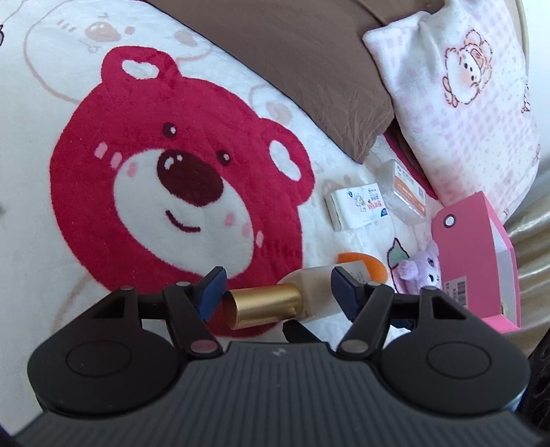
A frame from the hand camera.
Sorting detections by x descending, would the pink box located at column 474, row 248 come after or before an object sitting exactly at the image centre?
before
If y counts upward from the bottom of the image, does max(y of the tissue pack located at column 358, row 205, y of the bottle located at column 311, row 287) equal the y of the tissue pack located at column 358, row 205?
yes
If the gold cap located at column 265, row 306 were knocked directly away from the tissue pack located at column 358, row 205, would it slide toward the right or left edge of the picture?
left
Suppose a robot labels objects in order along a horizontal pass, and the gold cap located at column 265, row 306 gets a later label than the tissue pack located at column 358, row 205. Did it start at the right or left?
right
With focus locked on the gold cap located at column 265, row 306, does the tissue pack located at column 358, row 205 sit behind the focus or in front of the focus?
behind the focus
